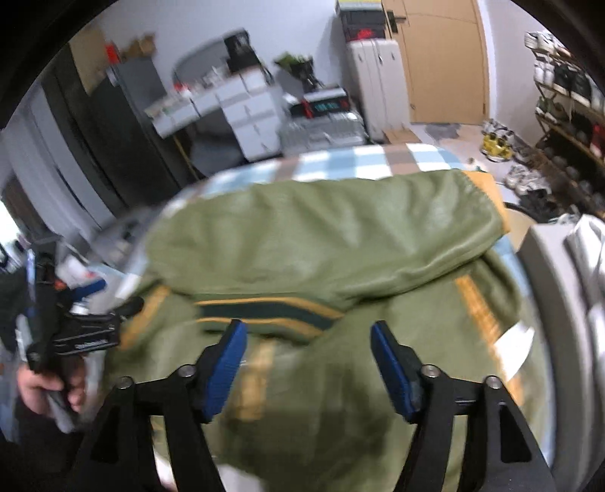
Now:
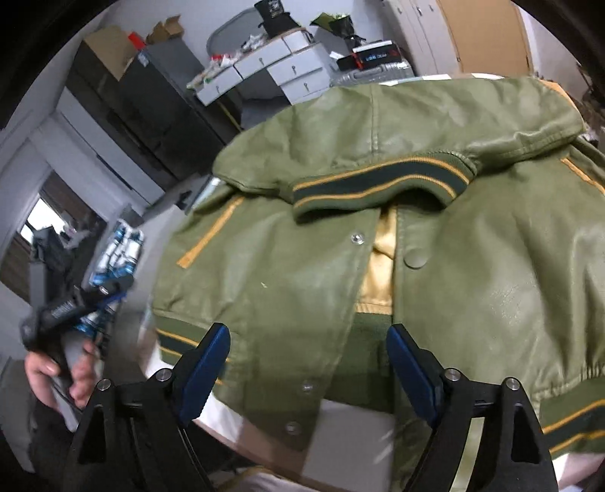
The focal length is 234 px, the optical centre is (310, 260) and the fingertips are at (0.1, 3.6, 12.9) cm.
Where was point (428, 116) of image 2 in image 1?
[324, 235]
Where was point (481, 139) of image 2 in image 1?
[360, 277]
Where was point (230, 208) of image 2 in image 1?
[158, 297]
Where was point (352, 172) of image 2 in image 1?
[241, 300]
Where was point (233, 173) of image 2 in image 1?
[160, 263]
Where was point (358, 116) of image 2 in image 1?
[260, 231]
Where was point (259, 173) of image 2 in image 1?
[178, 272]
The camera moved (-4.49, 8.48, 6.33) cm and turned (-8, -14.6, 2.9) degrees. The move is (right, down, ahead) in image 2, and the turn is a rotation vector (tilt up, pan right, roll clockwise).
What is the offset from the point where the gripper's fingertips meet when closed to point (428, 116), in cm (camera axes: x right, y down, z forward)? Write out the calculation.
Match in image 1: (324, 235)
Lens distortion: too large to triangulate
Depth by eye ≈ 18.6 cm
Right of the camera ≈ 12.3 cm
Down from the camera ≈ -15.0 cm
From the fingertips = (right, down, depth) - fingertips = (12.3, -15.0, 18.6) - (0.1, 3.6, 12.9) = (12.2, -18.6, 5.7) cm
Between the fingers? no
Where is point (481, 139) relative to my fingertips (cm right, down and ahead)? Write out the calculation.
Match in image 1: (360, 277)
Lens distortion: too large to triangulate
Depth by eye ≈ 14.0 cm
Right of the camera ≈ 14.8 cm
Down from the camera ≈ -10.5 cm
From the fingertips = (right, down, depth) - fingertips = (14.8, -10.5, 14.0) - (0.1, 3.6, 12.9) = (14.7, -14.1, 1.1) cm
Between the fingers? no
